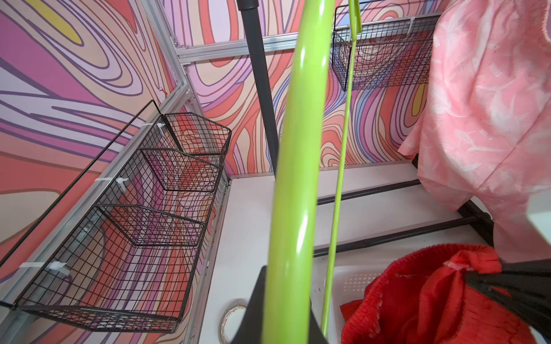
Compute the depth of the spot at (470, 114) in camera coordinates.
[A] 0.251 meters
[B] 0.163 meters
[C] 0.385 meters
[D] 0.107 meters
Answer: [C]
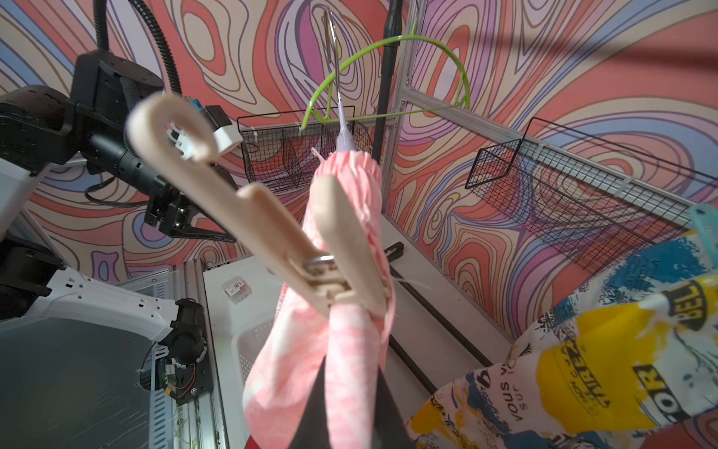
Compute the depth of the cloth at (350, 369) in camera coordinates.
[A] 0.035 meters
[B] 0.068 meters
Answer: [B]
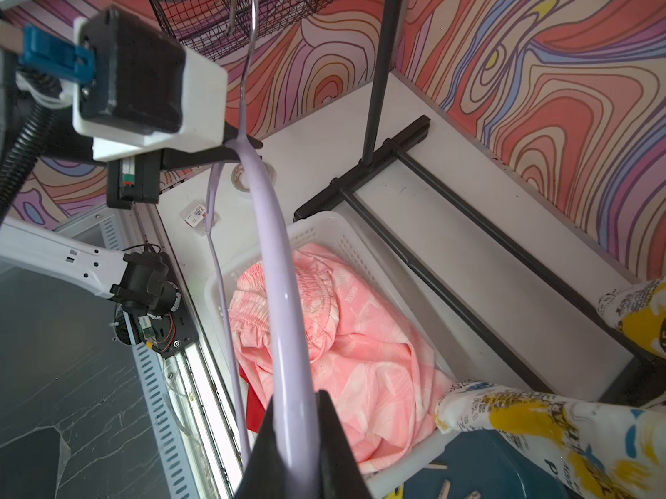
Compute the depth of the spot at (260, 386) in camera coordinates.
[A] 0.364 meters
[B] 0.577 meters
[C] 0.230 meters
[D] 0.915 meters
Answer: [A]
